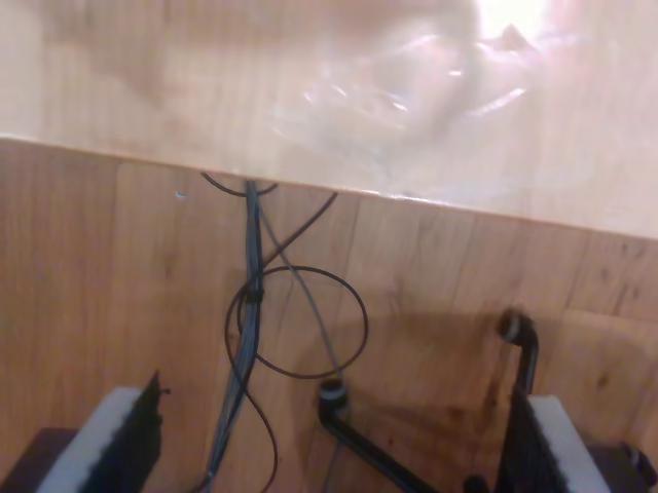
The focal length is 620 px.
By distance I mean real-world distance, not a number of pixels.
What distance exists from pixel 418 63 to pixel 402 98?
14 millimetres

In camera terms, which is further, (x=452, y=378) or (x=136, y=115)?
(x=452, y=378)

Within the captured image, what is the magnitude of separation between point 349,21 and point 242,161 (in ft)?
0.212

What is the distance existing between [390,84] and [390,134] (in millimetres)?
18

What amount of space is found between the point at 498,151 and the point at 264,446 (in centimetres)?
54.3

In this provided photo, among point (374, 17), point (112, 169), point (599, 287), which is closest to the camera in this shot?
point (374, 17)

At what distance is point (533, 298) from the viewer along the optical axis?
64.3cm

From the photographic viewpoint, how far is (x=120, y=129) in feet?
0.764

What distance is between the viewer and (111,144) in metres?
0.234

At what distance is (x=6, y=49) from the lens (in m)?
0.222

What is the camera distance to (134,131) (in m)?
0.233

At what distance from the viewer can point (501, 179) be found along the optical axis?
0.812 feet

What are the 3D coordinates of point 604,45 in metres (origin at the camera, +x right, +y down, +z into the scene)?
(0.098, -0.073, 0.230)

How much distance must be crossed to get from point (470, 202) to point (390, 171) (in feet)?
0.115

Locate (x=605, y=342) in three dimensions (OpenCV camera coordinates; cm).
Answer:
(27.9, 10.2, 65.6)

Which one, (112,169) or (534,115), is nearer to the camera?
(534,115)

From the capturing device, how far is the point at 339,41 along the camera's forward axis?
0.741 feet

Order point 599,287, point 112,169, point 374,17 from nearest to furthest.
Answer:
point 374,17, point 112,169, point 599,287

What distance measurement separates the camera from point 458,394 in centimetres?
67.6

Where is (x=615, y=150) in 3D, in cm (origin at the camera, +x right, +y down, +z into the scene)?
(10.8, -3.7, 24.5)

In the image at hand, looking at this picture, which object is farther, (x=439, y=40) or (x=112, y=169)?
(x=112, y=169)

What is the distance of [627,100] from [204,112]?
0.159 m

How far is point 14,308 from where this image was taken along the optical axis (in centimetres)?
61.8
